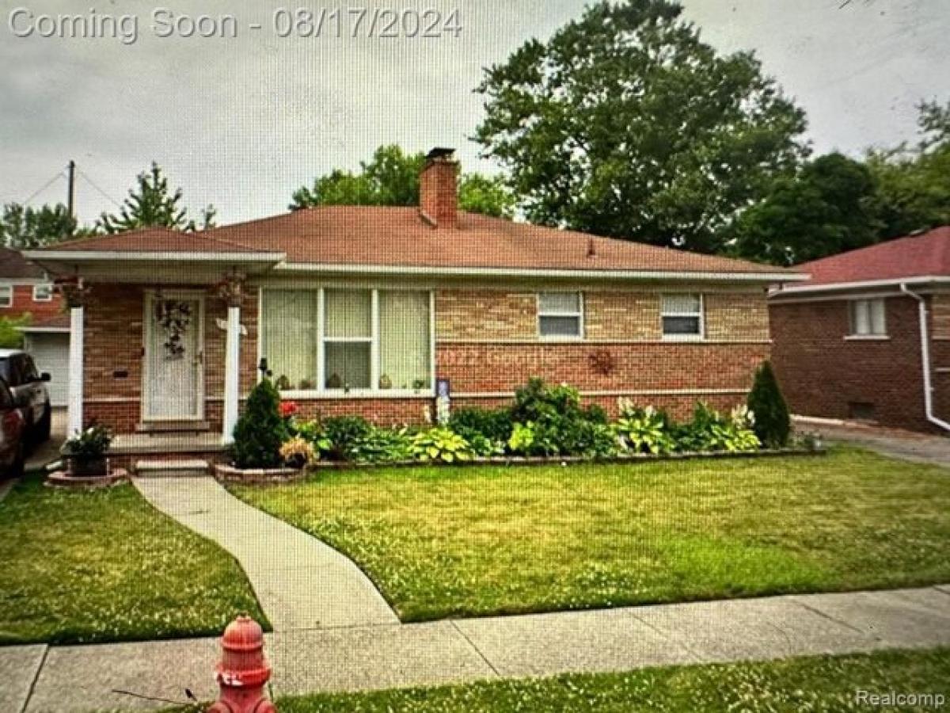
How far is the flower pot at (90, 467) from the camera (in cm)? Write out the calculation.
Endpoints: (68, 467), (108, 466)
True size ≈ 37.2 cm
Size in pixels = √((108 − 68)² + (467 − 466)²) = 40 px
Focal length ≈ 770 px
Distance from the camera = focal length × true size / size in pixels = 770 × 37.2 / 40 = 716.1 cm
